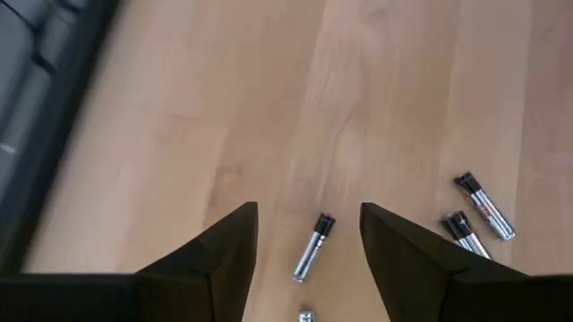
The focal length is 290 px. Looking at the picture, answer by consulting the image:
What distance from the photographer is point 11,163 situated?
0.191 meters

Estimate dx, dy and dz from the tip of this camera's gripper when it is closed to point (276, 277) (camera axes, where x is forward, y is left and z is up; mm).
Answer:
(68, 18, -51)

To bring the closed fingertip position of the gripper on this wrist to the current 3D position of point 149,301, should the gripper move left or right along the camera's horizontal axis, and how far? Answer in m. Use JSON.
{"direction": "left", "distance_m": 0.027}

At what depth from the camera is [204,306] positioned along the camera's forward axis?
0.176 feet

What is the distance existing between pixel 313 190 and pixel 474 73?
0.428 ft

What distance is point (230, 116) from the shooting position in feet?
0.660

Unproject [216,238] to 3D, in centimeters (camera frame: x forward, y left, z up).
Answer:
(7.3, 1.8, -1.9)

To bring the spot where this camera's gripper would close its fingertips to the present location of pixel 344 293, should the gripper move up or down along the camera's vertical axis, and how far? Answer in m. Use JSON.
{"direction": "down", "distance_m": 0.058}

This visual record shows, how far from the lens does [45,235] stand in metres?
0.198

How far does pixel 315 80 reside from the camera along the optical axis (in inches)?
7.86

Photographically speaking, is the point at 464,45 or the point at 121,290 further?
the point at 464,45

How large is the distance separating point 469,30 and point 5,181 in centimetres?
32.5

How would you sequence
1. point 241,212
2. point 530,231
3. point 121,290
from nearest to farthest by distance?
point 121,290 → point 241,212 → point 530,231

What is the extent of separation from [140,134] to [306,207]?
5.08 inches

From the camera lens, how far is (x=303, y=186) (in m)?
0.186

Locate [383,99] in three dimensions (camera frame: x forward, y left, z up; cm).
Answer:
(19.2, -6.3, 4.3)

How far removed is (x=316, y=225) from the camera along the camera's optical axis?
0.174 m

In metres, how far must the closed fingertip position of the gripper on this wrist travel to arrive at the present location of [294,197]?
0.076

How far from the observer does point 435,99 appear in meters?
0.188

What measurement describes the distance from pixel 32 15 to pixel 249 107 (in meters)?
0.204

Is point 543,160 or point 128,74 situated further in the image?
point 128,74

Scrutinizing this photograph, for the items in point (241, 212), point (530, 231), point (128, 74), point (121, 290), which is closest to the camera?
point (121, 290)

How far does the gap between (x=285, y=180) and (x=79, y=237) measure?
0.479 ft

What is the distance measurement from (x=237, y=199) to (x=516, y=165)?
17.4 centimetres

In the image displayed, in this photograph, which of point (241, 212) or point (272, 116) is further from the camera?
point (272, 116)

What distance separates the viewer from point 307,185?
0.611 ft

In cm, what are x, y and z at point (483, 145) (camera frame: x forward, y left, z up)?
(17.9, -12.1, 1.2)
